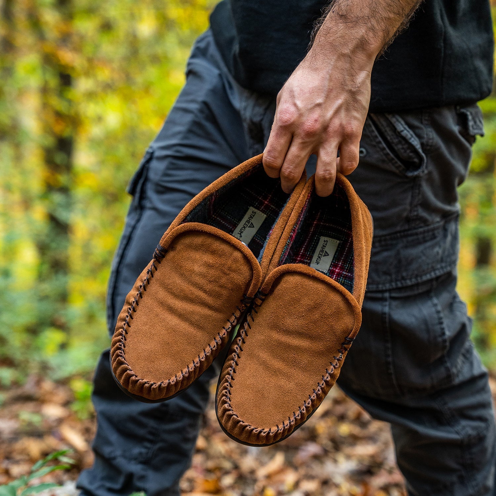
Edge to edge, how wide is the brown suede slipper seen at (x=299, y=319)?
9.9 centimetres.
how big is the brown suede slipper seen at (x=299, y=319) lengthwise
25.7 centimetres.
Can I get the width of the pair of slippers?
20.9 centimetres.
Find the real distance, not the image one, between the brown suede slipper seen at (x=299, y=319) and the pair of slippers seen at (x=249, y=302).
5.3 centimetres.
